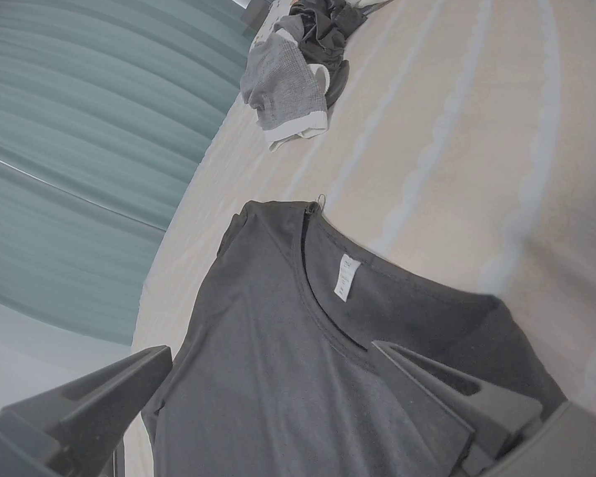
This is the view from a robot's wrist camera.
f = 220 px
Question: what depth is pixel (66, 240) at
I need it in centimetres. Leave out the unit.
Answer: 109

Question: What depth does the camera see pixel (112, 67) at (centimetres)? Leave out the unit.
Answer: 78

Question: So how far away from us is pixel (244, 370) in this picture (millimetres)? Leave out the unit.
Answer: 210

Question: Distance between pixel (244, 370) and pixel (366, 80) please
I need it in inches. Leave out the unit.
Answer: 15

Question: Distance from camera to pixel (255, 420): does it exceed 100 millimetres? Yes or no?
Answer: yes

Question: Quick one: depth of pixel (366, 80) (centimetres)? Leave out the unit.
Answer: 24

